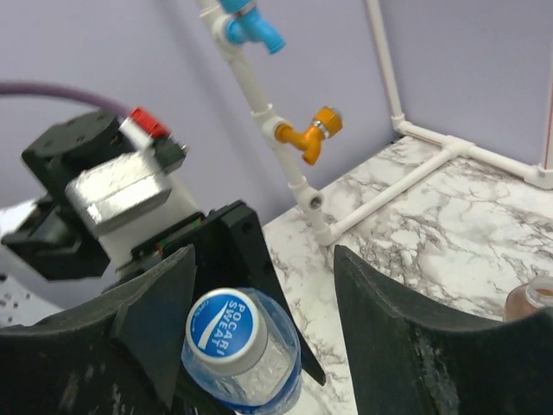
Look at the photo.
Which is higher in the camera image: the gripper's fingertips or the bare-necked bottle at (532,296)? The gripper's fingertips are higher in the camera image.
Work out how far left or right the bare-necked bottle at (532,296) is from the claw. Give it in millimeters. Looks like 253 millimeters to the right.
